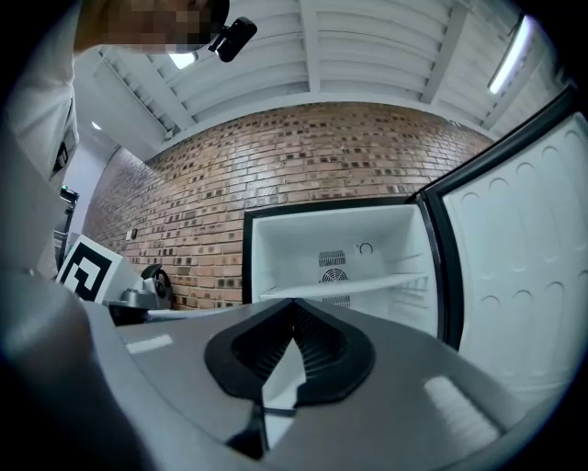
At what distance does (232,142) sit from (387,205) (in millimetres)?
1146

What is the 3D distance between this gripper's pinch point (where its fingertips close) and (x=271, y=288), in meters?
0.241

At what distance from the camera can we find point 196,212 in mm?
779

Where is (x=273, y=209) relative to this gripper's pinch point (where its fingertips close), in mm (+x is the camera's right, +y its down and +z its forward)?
(-36, -100, 179)

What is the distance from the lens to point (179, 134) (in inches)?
46.28

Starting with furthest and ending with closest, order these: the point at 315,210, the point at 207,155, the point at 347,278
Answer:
the point at 207,155 → the point at 347,278 → the point at 315,210

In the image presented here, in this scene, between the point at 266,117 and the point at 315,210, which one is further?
the point at 266,117

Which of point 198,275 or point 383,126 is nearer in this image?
point 198,275

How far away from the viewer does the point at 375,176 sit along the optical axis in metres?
0.695

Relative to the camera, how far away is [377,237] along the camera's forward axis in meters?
0.414

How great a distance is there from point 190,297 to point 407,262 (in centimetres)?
97.8

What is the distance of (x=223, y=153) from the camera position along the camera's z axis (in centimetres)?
90.1

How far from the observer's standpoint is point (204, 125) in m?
1.112

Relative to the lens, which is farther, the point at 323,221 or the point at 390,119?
the point at 390,119

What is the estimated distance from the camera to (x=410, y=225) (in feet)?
0.895

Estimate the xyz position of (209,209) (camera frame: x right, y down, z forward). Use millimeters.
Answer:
(-521, -137, 771)

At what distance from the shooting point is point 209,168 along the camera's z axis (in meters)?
0.874

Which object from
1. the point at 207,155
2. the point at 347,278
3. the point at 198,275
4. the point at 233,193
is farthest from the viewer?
the point at 207,155

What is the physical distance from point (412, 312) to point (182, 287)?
103.8cm

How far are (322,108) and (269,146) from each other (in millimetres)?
622

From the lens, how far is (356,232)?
1.200 feet

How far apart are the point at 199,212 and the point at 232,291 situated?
1.753ft

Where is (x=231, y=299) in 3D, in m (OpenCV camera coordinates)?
(-0.304, 0.334, 0.609)

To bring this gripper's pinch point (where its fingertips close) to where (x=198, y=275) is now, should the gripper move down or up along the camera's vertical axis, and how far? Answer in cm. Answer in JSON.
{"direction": "down", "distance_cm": 19.1}

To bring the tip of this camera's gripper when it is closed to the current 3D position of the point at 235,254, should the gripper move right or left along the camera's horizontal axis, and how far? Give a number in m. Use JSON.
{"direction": "left", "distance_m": 0.289}

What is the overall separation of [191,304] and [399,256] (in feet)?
3.186

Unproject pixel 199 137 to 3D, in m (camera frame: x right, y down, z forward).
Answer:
(-0.915, -0.916, 1.044)
